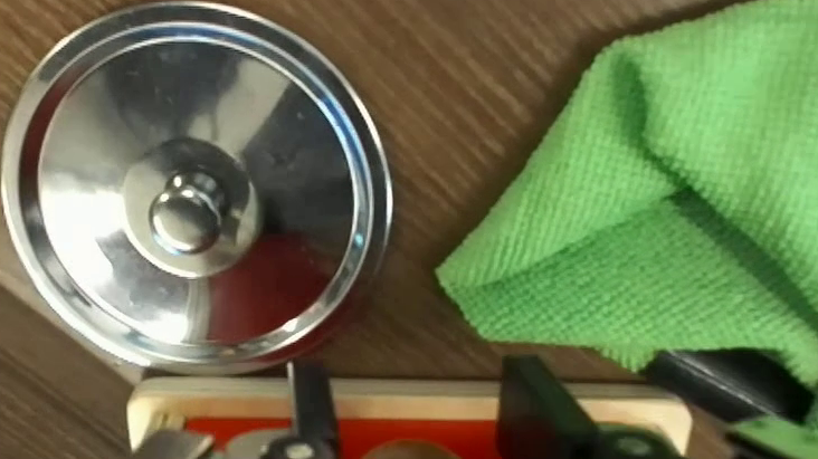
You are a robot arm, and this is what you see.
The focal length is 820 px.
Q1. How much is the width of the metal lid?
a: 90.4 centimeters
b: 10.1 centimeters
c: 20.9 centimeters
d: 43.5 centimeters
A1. b

